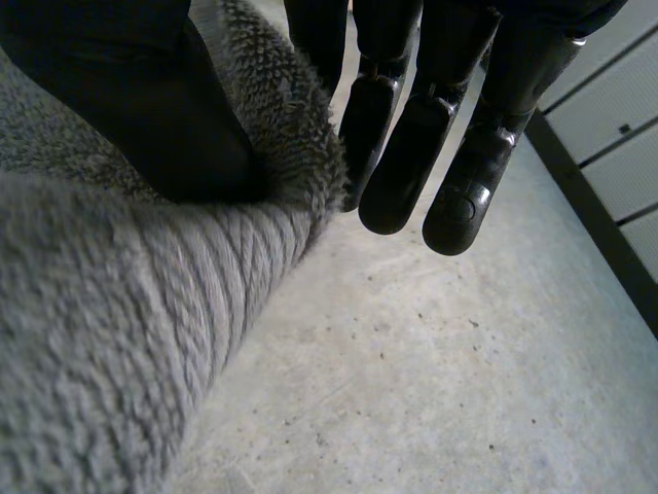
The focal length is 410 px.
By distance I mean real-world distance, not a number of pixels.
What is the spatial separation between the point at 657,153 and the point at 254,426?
199.1 centimetres

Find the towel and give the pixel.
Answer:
[103, 340]

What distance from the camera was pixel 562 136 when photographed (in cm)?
209.8

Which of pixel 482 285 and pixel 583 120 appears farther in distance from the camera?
pixel 583 120

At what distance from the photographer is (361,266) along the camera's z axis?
0.69 metres

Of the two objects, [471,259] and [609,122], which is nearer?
[471,259]

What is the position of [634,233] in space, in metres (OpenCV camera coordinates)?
(1.303, -0.045, 1.689)

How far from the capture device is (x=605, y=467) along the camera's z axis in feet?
2.53

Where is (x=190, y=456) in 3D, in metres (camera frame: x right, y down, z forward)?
(-0.147, 0.231, 0.437)

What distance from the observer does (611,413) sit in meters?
0.86

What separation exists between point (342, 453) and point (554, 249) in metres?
0.83

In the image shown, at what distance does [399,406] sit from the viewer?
23.66 inches

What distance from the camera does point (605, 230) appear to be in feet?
5.88

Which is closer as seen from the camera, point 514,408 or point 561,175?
point 514,408

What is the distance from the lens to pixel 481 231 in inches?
36.34

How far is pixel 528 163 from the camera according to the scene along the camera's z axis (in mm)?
1218

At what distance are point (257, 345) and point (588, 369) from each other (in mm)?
777

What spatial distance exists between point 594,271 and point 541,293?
316 millimetres
